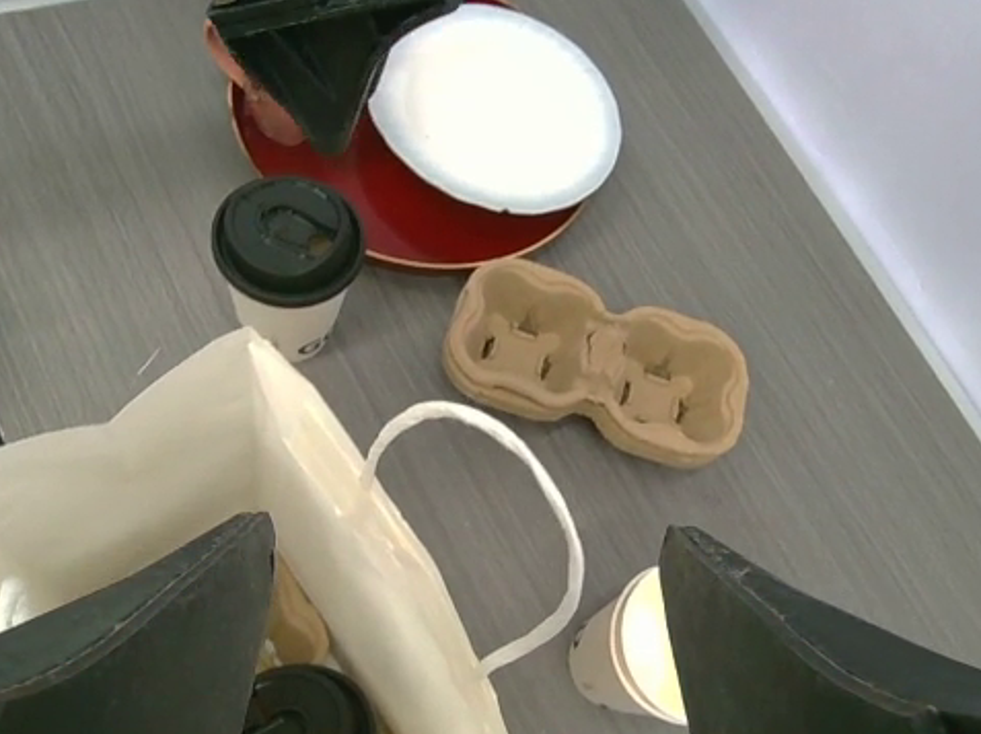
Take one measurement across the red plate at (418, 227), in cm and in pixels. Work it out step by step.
Physical size ≈ 24.0 cm
Edges: (234, 125), (526, 254)
Size in the image = √((526 − 234)² + (254 − 125)²) = 319 px
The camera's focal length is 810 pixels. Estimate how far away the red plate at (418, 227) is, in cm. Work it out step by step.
Distance from the camera = focal length × physical size / size in the image = 810 × 24.0 / 319 = 60.9 cm
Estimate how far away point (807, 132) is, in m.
0.773
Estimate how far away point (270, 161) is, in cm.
60.9
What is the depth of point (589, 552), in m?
0.573
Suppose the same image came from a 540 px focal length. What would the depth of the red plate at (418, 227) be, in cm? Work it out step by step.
Distance from the camera = focal length × physical size / size in the image = 540 × 24.0 / 319 = 40.6 cm
